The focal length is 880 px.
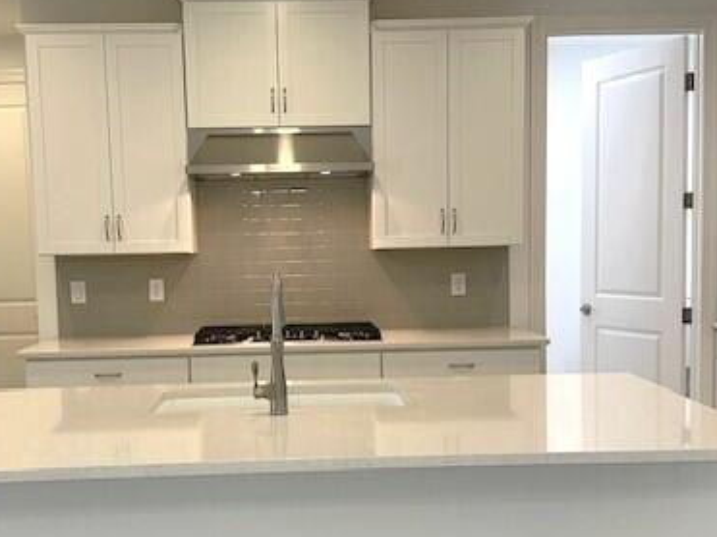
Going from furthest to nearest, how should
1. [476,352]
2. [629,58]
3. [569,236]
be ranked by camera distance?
[569,236], [629,58], [476,352]

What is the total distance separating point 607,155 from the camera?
206 inches

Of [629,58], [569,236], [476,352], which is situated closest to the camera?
[476,352]

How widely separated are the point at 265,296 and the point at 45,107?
56.7 inches

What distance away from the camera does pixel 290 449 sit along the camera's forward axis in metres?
2.00

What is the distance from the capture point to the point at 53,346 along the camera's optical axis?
415 centimetres

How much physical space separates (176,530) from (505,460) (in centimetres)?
85

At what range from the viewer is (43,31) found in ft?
13.6

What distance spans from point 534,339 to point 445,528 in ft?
6.74

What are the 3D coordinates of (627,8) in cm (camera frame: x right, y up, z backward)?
(139, 134, -472)

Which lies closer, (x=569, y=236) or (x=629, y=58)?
(x=629, y=58)

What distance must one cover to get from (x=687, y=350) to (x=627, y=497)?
9.01 feet

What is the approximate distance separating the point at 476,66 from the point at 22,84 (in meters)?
3.00

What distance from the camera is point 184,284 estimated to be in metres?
4.63

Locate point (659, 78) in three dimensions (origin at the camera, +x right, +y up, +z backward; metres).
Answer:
(1.63, 1.02, -4.91)

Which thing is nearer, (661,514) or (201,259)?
(661,514)

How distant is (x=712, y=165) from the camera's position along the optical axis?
474 cm

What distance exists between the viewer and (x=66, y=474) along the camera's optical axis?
6.17 feet

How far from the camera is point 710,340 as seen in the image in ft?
15.5

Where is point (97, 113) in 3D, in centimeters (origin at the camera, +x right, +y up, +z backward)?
(-125, 74, -420)

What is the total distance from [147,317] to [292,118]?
1.32 meters

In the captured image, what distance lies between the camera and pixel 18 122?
5606 millimetres

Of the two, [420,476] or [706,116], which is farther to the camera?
[706,116]
